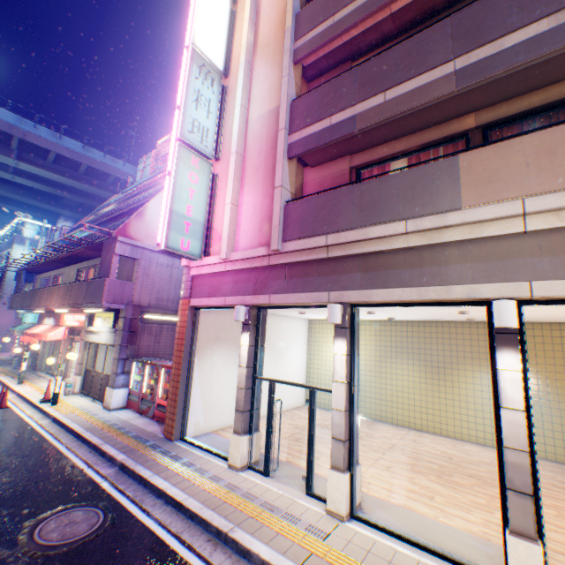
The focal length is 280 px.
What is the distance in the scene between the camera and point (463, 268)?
5000mm

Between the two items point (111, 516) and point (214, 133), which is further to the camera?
point (214, 133)

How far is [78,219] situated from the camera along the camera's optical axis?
200 ft

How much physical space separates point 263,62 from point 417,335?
39.0ft

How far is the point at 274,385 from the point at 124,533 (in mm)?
8262

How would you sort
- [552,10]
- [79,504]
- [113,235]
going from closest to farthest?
[552,10] < [79,504] < [113,235]

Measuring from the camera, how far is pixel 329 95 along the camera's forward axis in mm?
7297

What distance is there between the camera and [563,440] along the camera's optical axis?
353 inches

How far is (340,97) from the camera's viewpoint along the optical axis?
23.2 ft

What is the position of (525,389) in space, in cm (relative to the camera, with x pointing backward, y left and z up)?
(-439, -378, -167)

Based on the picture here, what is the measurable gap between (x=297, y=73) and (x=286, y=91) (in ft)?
3.32

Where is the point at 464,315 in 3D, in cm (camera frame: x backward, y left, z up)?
(-906, -585, -106)

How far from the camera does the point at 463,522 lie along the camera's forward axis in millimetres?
5641

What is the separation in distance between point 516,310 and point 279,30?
10.7 metres

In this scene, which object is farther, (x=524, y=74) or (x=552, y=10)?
(x=524, y=74)

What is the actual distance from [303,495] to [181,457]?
3552 mm

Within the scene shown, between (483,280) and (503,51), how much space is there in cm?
413

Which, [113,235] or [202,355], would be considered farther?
[113,235]

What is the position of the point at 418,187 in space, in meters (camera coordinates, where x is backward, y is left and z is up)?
(-5.51, -2.66, 1.85)

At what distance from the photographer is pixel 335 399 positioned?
600 centimetres

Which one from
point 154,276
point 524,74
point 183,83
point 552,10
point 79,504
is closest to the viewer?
point 552,10

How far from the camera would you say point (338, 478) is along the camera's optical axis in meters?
5.63

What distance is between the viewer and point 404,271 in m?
5.59
